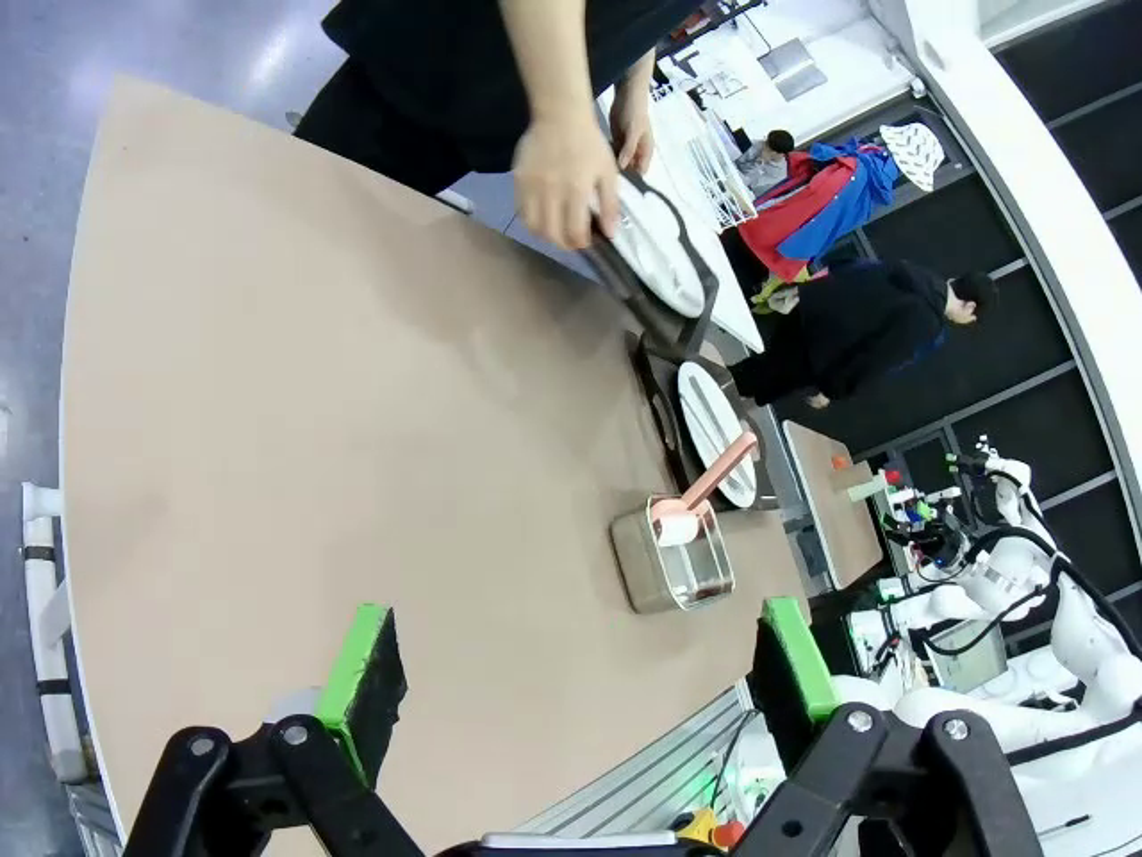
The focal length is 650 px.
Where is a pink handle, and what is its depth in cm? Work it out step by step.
Pixel: (746, 441)
Edge pixels: (685, 506), (753, 434)
Size in pixels = sqrt((753 - 685)^2 + (506 - 434)^2) = 99 px
Real size ≈ 10.8 cm
Distance from the camera = focal length * real size / size in pixels = 650 * 10.8 / 99 = 70.9 cm
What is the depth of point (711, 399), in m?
1.075
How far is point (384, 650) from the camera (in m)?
0.127
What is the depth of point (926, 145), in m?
2.055
